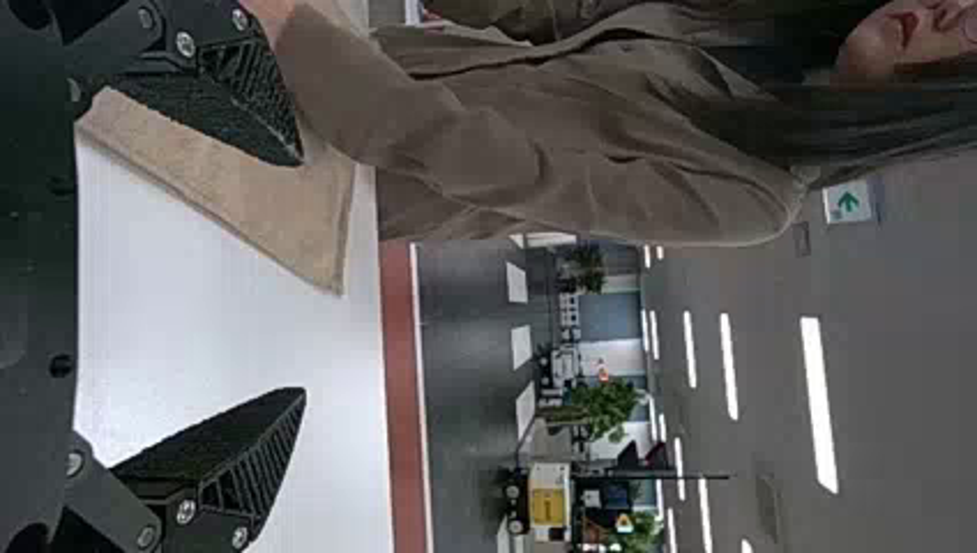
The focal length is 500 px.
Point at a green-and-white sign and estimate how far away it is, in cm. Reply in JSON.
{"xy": [851, 201], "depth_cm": 274.0}
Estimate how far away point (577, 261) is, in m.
11.120
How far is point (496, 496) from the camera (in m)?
5.048
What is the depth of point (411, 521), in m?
2.873
